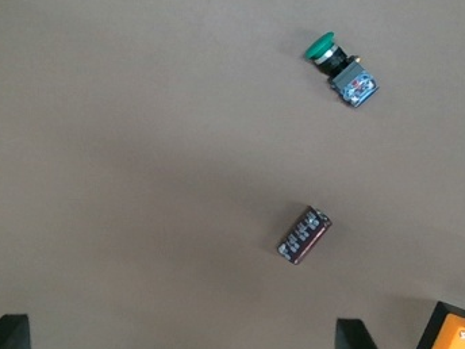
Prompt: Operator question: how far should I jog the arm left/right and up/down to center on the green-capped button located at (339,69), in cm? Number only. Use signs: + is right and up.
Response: [14.0, 9.0]

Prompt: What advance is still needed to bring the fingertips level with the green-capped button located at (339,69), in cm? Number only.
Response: 40.5

